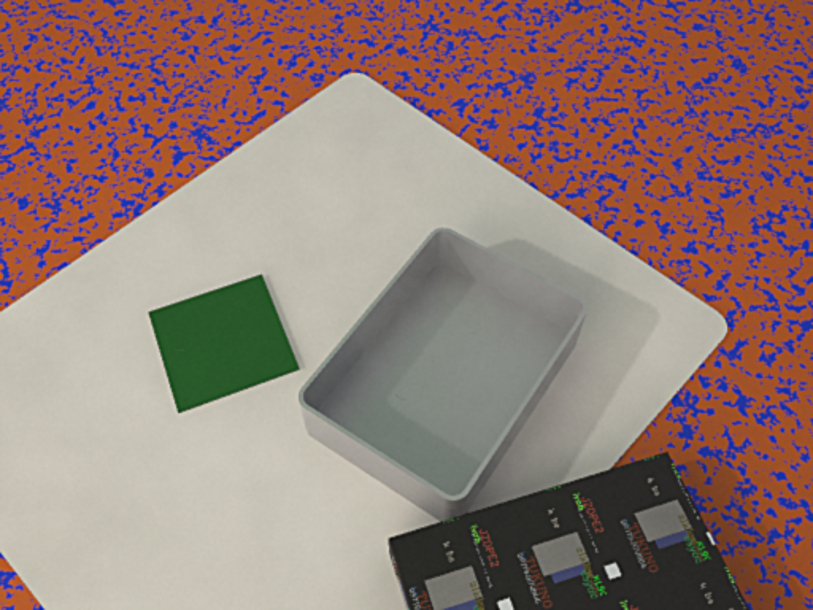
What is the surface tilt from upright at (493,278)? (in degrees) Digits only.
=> 1
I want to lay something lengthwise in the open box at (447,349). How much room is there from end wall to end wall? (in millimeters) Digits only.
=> 141
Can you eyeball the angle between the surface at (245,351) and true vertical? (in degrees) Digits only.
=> 90
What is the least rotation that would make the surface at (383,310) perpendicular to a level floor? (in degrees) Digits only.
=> 1
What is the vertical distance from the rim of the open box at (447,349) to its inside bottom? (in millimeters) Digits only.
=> 35
